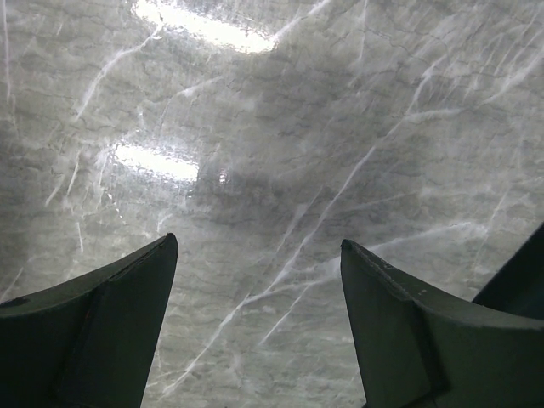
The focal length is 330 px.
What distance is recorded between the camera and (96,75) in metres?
0.167

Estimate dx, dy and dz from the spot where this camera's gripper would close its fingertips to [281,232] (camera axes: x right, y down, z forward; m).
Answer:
(0.012, -0.002, 0.050)

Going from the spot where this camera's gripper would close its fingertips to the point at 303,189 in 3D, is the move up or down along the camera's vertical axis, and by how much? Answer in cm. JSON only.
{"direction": "up", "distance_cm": 2.7}

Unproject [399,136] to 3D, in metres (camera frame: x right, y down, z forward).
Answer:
(0.070, -0.038, 0.179)

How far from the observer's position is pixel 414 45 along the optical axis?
16.3 cm

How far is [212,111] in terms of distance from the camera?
6.85 inches

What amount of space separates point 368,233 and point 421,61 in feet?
0.318

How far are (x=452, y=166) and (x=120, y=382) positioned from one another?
186 millimetres

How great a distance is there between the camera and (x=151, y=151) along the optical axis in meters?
0.181

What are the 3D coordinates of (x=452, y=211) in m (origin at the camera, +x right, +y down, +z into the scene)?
(0.107, 0.003, 0.195)

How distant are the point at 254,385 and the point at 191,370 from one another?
48 mm

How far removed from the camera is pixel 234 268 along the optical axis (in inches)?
8.21

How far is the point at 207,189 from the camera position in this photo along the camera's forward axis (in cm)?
18.9

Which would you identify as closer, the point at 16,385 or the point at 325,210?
the point at 16,385

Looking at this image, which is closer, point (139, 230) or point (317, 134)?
point (317, 134)

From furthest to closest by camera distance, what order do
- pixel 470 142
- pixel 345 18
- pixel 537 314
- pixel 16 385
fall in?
pixel 537 314, pixel 470 142, pixel 345 18, pixel 16 385

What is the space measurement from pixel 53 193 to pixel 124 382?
0.447 feet

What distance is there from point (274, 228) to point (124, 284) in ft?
0.366

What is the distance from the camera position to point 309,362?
23.7 cm

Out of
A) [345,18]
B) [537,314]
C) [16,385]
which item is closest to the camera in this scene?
[16,385]

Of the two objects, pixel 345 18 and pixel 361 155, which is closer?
pixel 345 18

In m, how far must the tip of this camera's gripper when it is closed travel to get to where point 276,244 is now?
0.054

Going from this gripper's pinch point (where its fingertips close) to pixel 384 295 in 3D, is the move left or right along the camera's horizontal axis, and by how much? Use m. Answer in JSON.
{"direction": "right", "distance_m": 0.037}

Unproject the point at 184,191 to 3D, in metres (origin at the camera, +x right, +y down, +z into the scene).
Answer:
(-0.050, -0.008, 0.190)

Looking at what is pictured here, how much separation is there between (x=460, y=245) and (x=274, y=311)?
12.4 cm

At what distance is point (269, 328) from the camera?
226 mm

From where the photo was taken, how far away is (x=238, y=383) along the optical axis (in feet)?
0.803
